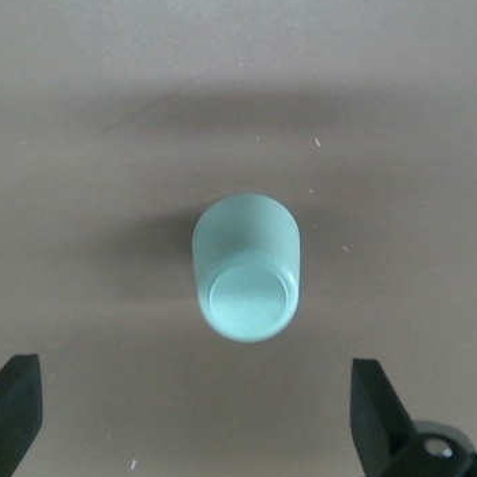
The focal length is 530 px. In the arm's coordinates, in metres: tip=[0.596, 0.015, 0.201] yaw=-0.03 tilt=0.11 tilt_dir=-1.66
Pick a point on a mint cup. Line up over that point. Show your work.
Mint cup: at (247, 235)
Going straight down, the gripper lands at: (219, 199)
Error right in the picture ≈ 0.018 m
Error up in the picture ≈ -0.007 m
Picture right, in the arm's axes = (cos(yaw), sin(yaw)) = (cos(-0.03), sin(-0.03)) = (1.000, -0.030)
Picture up, in the arm's axes = (-sin(yaw), cos(yaw)) = (0.030, 1.000)
Move = error right × picture right + error up × picture up = 0.018 × (1.000, -0.030) + (-0.007) × (0.030, 1.000) = (0.018, -0.008) m
Target = tip + move = (0.596, 0.015) + (0.018, -0.008) = (0.614, 0.007) m
Length of the move = √(0.018² + (-0.008)²) = 0.01970 m
Lined up already (within 0.02 m)? 0.01970 < 0.02, so yes
